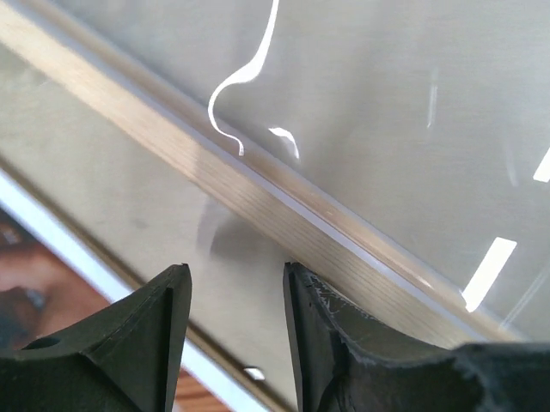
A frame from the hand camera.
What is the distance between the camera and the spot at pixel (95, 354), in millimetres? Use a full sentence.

Along the camera's viewing axis, the spot at pixel (95, 354) is 62 mm out.

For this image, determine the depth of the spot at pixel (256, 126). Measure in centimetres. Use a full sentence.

The camera sees the spot at pixel (256, 126) at a depth of 13.7 cm.

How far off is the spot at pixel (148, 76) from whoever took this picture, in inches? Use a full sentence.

From the lens, the spot at pixel (148, 76) is about 5.6 in away.

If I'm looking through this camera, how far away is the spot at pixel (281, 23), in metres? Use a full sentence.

The distance between the lens and the spot at pixel (281, 23) is 0.124 m.

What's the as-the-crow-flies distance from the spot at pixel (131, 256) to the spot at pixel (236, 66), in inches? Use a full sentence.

Taking depth into account, the spot at pixel (131, 256) and the spot at pixel (236, 66) are 3.9 in apart.

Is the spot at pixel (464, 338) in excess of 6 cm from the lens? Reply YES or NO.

YES.

